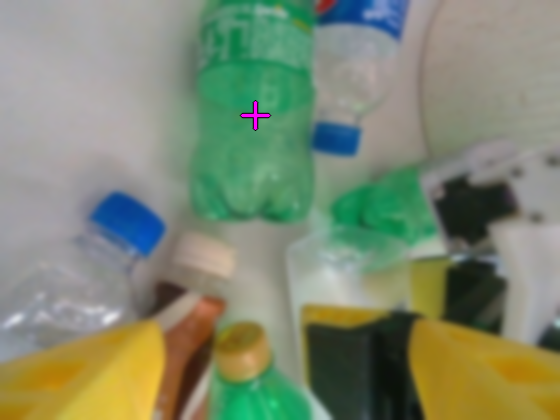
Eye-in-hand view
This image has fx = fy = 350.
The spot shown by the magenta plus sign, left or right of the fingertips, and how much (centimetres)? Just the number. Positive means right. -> -1.3
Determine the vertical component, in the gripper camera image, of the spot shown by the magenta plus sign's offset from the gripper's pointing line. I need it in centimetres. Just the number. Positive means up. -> +4.4
